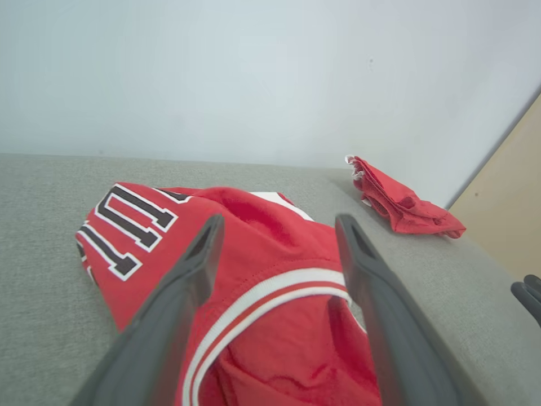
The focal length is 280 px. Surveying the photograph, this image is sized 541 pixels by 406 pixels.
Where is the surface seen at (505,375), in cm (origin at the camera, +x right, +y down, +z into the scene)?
(24.2, 17.8, 25.4)

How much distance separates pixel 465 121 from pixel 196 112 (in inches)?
34.57

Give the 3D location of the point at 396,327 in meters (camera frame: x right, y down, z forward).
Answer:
(0.031, 0.031, 0.064)

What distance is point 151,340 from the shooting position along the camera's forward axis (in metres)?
0.062

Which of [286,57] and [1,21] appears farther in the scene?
[286,57]

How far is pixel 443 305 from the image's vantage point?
0.999 feet

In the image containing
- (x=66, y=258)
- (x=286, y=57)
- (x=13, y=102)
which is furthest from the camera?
(x=286, y=57)

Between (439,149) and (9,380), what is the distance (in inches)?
43.09

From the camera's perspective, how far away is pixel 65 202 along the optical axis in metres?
0.243

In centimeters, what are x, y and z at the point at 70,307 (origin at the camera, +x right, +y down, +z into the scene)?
(-12.9, 6.8, 17.2)

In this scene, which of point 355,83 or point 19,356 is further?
point 355,83

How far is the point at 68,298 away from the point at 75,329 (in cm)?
2.4

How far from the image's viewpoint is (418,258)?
1.194 feet

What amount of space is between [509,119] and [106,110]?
4.170 ft

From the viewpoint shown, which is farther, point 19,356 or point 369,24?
point 369,24

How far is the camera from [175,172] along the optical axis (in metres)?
0.348

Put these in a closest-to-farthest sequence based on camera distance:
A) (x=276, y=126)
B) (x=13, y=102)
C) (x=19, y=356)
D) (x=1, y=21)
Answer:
(x=19, y=356)
(x=1, y=21)
(x=13, y=102)
(x=276, y=126)

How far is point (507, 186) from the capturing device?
35.61 inches

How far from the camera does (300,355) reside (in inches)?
6.00

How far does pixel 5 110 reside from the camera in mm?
388

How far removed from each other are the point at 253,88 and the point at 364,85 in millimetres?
280

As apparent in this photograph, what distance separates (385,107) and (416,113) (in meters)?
0.128

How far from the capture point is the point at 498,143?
1.021 metres
